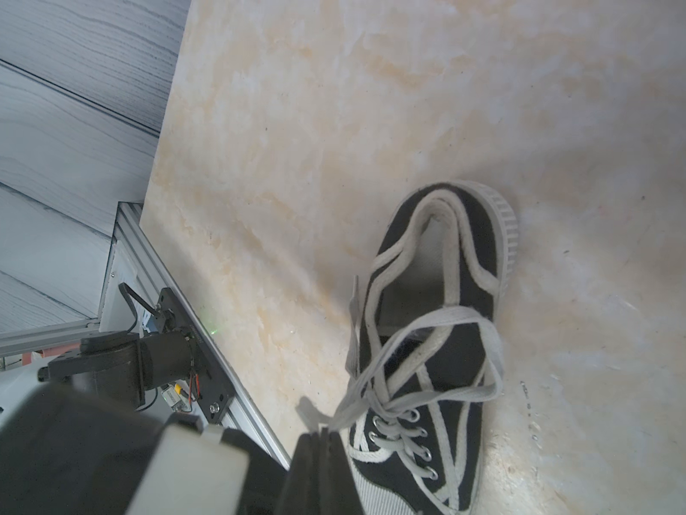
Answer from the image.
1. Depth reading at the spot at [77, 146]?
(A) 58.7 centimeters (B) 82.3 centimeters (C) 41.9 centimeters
(C) 41.9 centimeters
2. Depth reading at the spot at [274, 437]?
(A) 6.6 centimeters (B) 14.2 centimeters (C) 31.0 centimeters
(C) 31.0 centimeters
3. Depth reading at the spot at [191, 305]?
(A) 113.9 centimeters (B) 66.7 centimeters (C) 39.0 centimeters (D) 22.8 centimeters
(C) 39.0 centimeters
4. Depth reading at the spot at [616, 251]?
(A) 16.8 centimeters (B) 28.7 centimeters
(A) 16.8 centimeters
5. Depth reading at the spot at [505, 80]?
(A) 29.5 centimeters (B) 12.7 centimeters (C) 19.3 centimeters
(C) 19.3 centimeters
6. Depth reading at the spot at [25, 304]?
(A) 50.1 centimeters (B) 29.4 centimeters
(A) 50.1 centimeters
